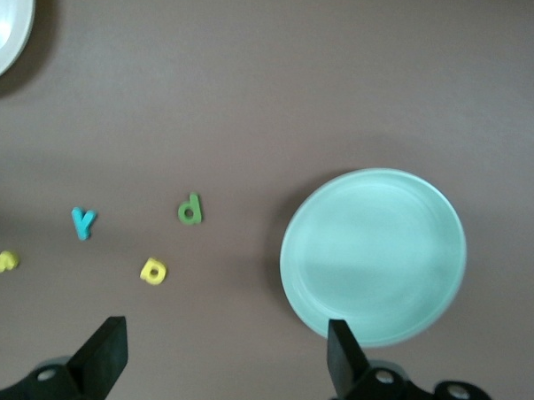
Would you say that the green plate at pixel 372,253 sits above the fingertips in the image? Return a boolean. true
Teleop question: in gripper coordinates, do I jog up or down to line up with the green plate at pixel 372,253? down
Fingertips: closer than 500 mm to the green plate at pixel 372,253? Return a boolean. true
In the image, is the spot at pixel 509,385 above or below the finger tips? below
